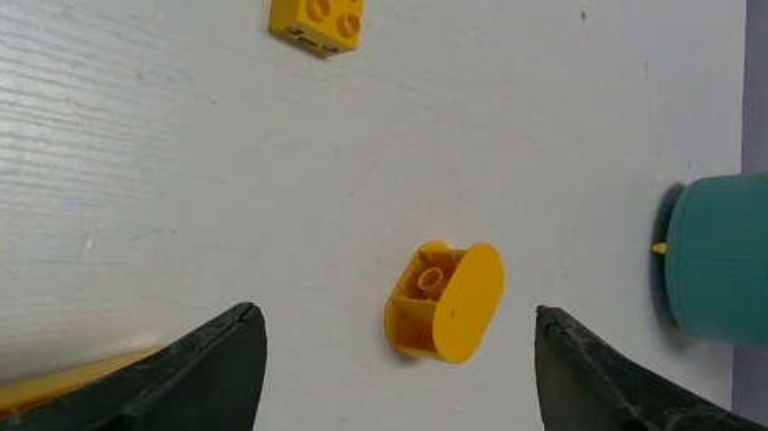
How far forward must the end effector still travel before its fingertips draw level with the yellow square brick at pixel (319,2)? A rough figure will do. 15 cm
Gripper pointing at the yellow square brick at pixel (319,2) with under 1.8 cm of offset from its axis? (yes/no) No
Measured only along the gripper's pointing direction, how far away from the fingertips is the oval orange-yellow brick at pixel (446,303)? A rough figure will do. 9 cm
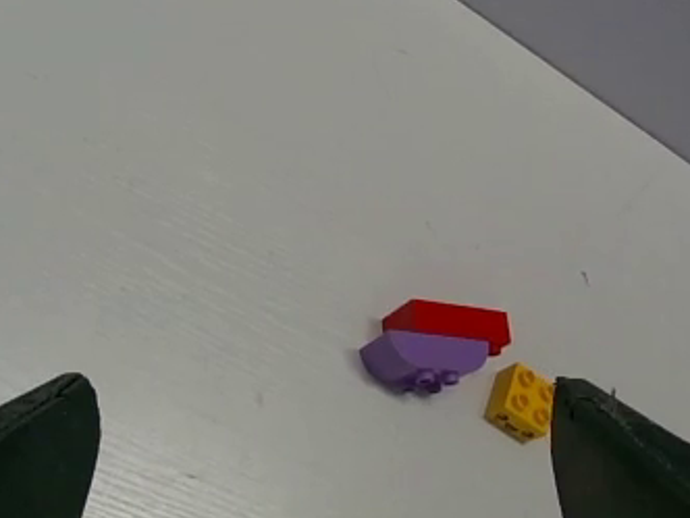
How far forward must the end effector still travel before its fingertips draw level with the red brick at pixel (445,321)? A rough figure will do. 19 cm
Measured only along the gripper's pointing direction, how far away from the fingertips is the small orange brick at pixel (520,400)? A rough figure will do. 17 cm
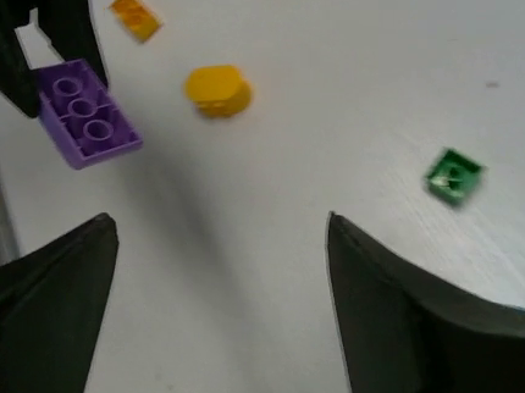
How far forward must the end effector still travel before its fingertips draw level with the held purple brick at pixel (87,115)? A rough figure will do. 10 cm
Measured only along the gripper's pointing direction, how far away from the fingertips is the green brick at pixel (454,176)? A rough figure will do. 15 cm
